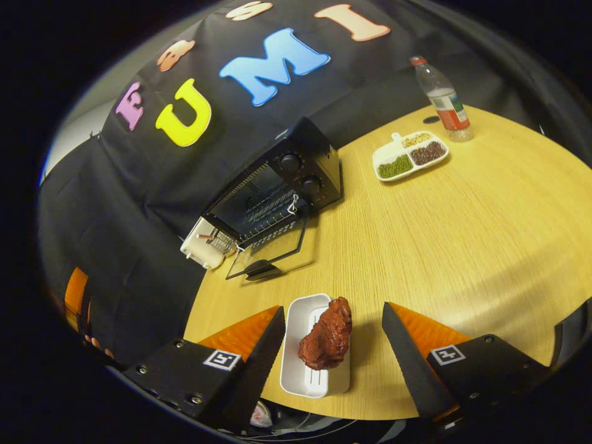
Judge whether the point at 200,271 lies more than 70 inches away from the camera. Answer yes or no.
No
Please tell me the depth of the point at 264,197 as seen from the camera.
23.9 inches
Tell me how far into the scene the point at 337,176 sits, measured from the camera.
16.8 inches
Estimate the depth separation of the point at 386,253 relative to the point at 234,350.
6.1 inches
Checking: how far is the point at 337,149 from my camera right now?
25.9 inches
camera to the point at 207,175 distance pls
32.7 inches
